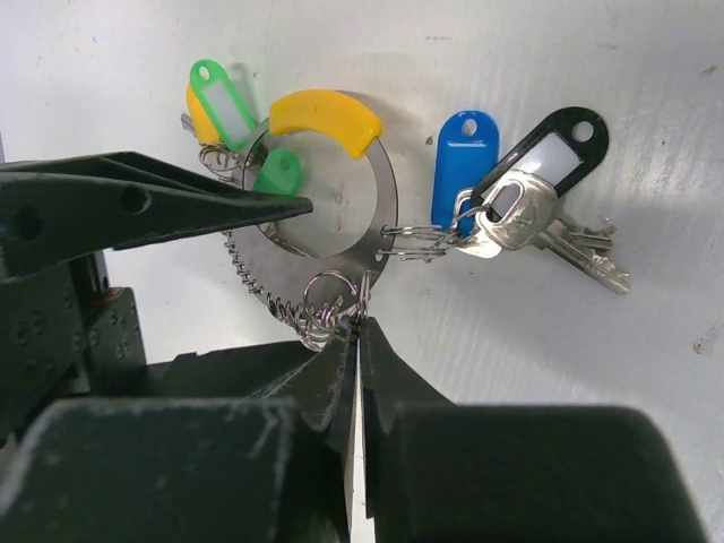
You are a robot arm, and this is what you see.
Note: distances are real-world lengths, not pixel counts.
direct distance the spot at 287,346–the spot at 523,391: 104 mm
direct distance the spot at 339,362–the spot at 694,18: 129 mm
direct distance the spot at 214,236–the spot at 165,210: 150 mm
